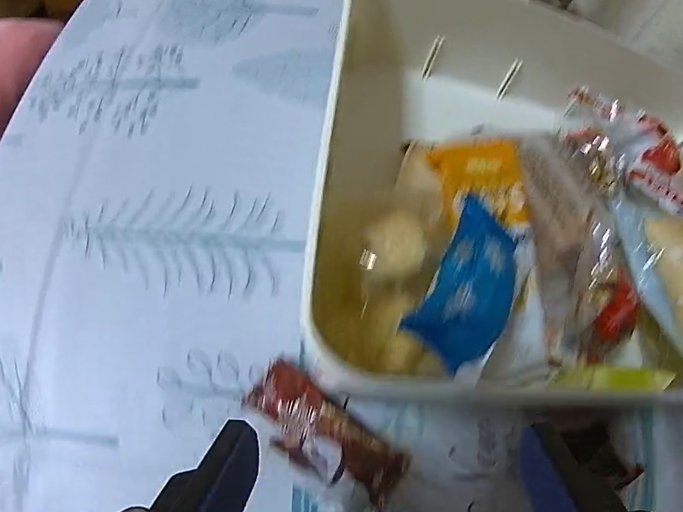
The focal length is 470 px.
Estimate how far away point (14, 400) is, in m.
0.18
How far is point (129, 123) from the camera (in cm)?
24.3
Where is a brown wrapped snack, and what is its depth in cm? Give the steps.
Pixel: (330, 441)
Edge pixels: (258, 384), (391, 493)
Size in the image = √((391 − 258)² + (493 − 384)²) = 172 px
True size ≈ 8.5 cm
Depth = focal length × true size / size in the image = 470 × 8.5 / 172 = 23.2 cm
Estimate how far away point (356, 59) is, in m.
0.28
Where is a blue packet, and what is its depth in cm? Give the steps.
Pixel: (466, 291)
Edge pixels: (437, 271), (512, 307)
Size in the image = √((512 − 437)² + (307 − 271)²) = 83 px
True size ≈ 3.5 cm
Depth = focal length × true size / size in the image = 470 × 3.5 / 83 = 19.8 cm
